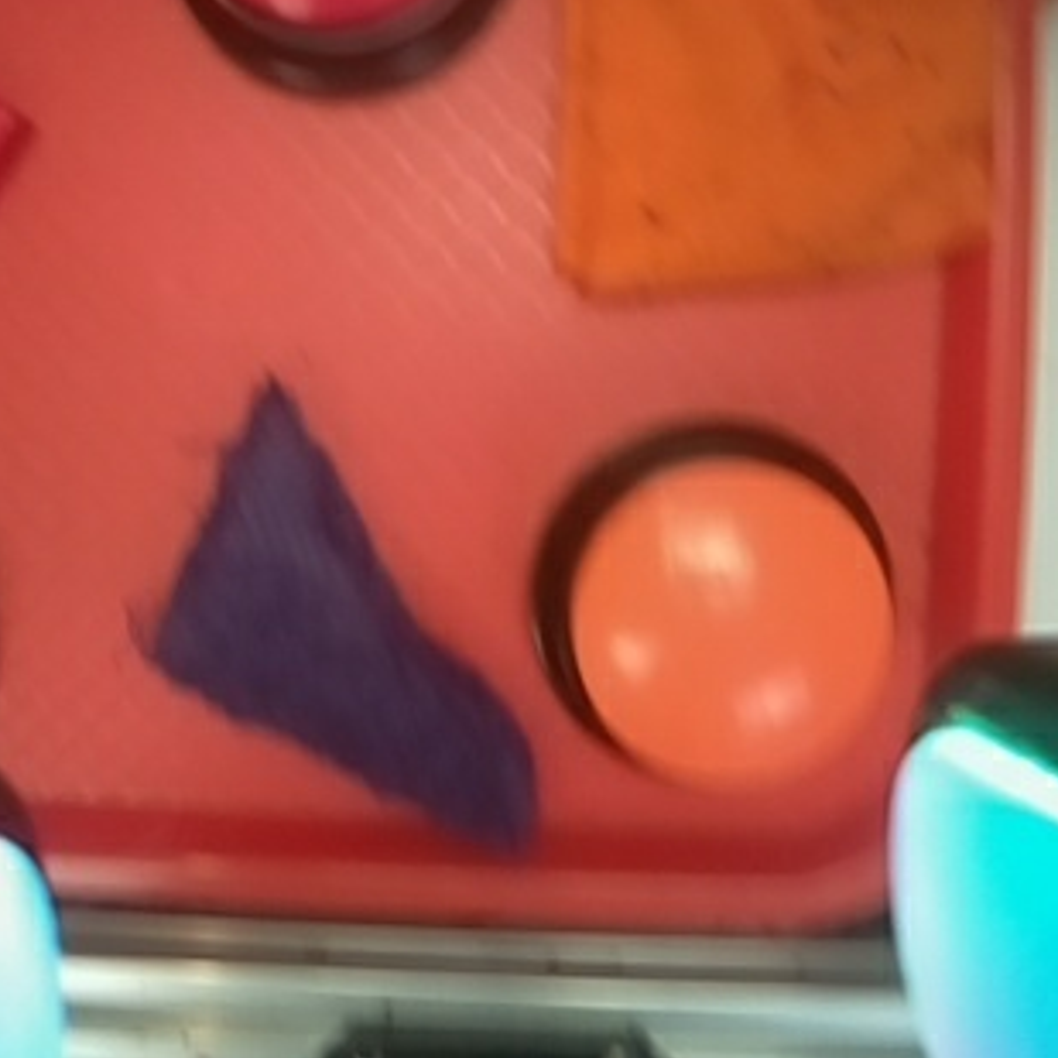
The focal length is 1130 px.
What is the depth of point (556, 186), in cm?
26.6
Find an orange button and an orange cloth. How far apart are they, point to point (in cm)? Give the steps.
Orange button: at (727, 628), depth ≈ 24.3 cm
Orange cloth: at (782, 11), depth ≈ 24.9 cm
Gap across the image ≈ 13.6 cm
Depth gap = 24.9 − 24.3 = 0.6 cm
Straight-line distance = √(gap across the image² + depth gap²) = √(13.6² + 0.6²) = 13.6 cm
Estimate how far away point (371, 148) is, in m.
0.270
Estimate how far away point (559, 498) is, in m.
0.271
